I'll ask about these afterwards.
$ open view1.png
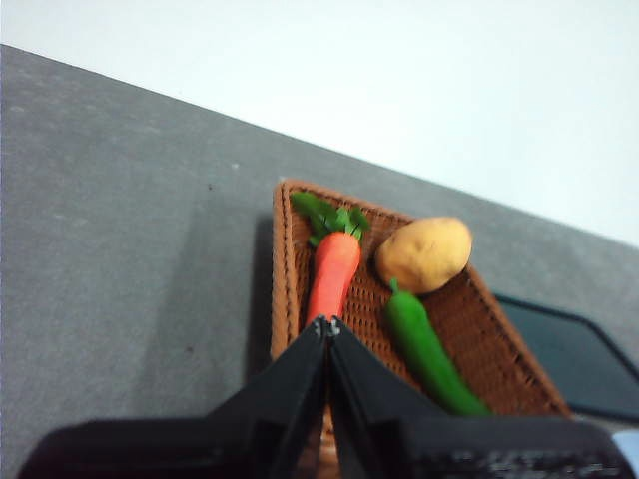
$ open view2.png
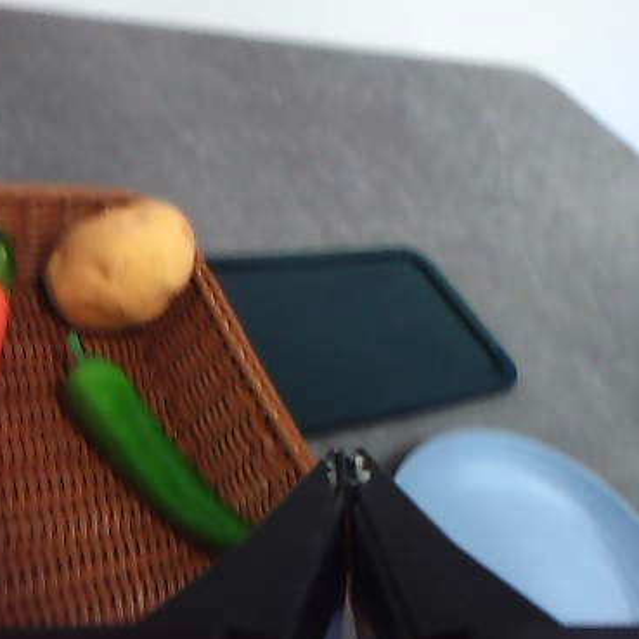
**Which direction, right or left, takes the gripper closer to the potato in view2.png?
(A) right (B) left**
(B)

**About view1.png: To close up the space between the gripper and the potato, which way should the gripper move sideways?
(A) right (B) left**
(A)

